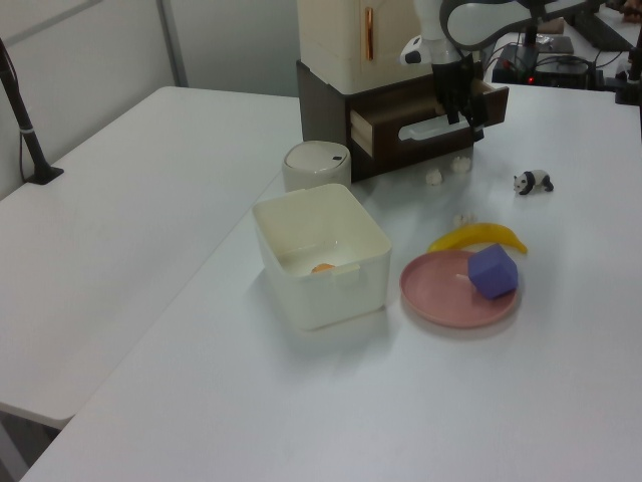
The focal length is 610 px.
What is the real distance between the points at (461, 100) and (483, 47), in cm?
18.5
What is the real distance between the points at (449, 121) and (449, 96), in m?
0.079
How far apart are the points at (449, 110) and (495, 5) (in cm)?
33.9
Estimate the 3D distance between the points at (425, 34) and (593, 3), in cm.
29.0
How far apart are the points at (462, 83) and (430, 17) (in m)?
0.140
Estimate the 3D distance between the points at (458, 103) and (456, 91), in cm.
2.2
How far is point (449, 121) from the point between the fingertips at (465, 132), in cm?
4.6
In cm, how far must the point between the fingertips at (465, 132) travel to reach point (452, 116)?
4.7
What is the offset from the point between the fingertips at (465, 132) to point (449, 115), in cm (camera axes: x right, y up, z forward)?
-2.8, 3.6, 2.0
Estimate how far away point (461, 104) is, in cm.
114.9
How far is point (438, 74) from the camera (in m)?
1.118
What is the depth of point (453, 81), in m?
1.112
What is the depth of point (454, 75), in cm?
110.4
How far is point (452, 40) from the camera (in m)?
0.967
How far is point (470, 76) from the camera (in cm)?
111.5
